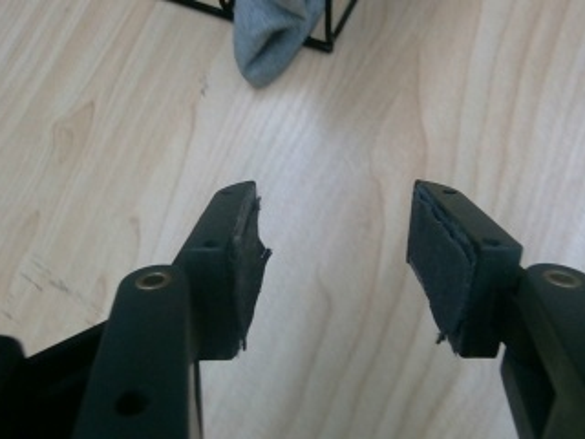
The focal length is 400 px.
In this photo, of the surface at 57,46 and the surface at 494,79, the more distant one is the surface at 57,46.
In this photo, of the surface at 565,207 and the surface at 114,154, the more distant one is the surface at 114,154.
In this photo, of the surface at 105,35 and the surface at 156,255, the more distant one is the surface at 105,35.
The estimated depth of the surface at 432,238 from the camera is 0.097 m.
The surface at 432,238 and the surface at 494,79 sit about 0.113 m from each other.
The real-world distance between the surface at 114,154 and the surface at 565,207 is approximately 0.214 m.
